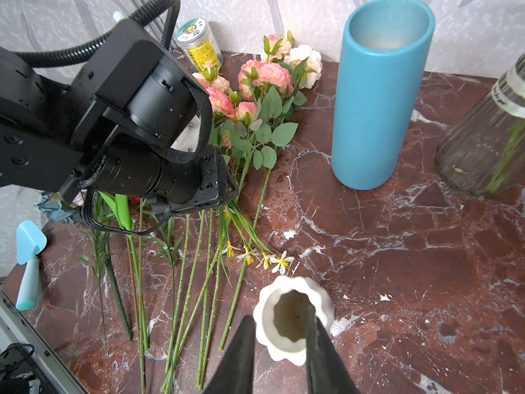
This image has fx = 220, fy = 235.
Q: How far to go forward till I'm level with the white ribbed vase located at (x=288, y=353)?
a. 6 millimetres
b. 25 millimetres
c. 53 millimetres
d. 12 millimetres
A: b
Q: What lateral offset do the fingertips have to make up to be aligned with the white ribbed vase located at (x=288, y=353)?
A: 6 millimetres right
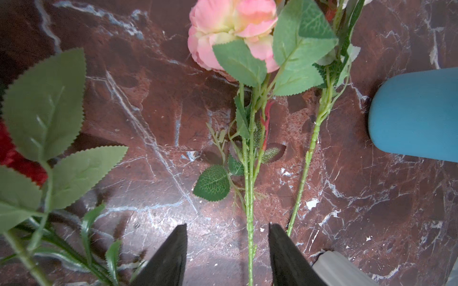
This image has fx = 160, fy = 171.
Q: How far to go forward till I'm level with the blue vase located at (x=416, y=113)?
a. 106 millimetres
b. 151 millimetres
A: a
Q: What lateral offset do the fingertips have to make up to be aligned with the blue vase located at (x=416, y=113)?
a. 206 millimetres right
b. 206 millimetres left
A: a
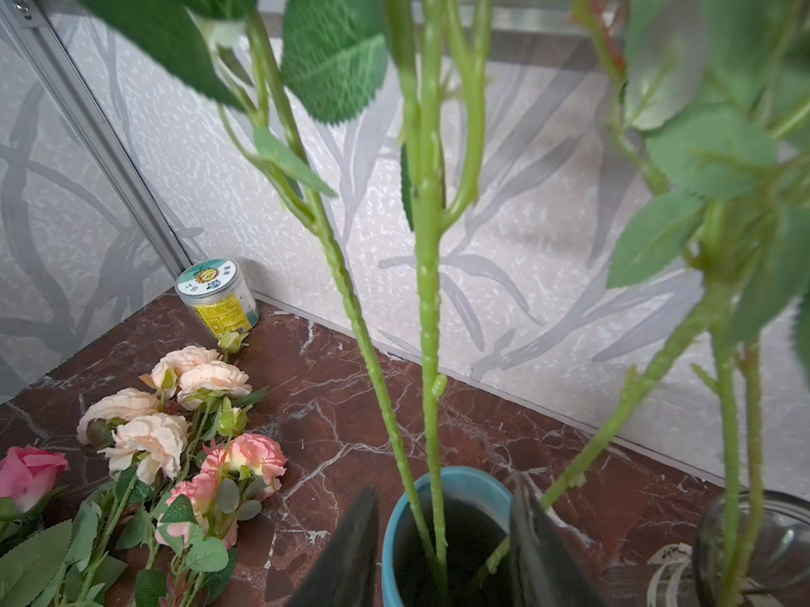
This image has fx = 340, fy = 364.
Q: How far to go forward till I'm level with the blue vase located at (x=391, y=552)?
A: 29 millimetres
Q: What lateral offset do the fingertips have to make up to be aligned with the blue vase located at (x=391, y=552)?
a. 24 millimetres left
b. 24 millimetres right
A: a
